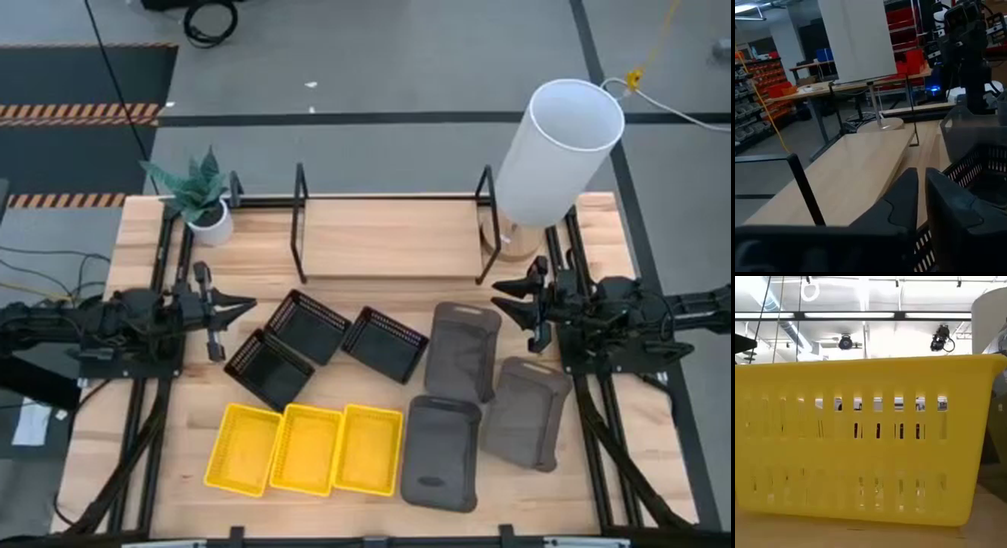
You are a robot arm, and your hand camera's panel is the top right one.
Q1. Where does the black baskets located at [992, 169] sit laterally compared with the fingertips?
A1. 15.2 cm to the right.

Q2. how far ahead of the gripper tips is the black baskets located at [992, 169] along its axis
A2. 30.6 cm.

